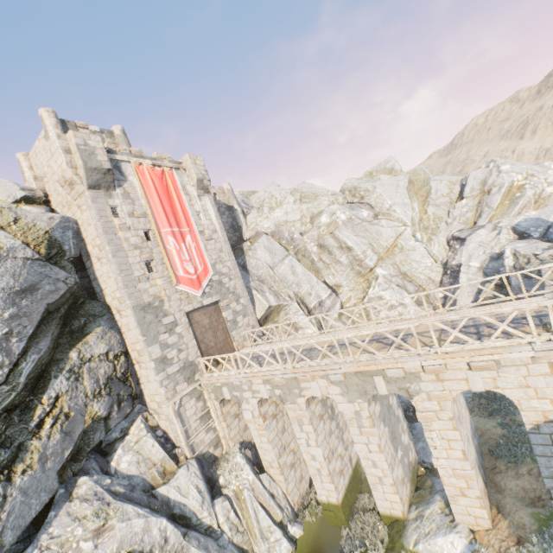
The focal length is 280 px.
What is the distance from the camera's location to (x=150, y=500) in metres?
12.1

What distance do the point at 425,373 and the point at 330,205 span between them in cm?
2421

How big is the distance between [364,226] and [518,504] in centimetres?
2202

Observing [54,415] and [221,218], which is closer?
[54,415]

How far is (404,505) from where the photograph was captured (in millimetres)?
11680

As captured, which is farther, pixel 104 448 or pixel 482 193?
pixel 482 193

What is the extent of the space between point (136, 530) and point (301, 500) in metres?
8.72

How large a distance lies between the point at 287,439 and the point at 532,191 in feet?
88.2

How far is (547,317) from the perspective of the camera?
9.28 metres

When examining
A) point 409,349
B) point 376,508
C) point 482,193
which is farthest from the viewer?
point 482,193

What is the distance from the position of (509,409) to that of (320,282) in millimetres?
15593

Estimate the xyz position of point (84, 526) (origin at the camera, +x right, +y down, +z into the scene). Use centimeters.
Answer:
(-708, 921, 1018)

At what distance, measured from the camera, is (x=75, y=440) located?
11500mm

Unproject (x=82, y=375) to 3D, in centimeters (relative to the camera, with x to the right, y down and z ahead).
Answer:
(-893, 456, 1273)

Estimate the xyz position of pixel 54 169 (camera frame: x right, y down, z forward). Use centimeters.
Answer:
(-1172, -562, 1456)

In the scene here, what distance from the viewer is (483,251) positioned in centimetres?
2222

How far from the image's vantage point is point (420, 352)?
9.55 m

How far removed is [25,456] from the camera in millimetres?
9891

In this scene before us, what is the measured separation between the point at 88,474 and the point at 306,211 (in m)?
26.6

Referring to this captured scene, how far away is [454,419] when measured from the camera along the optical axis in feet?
32.1

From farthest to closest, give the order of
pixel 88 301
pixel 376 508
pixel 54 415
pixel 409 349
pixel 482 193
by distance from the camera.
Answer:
pixel 482 193
pixel 88 301
pixel 376 508
pixel 54 415
pixel 409 349

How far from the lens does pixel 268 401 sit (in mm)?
15469
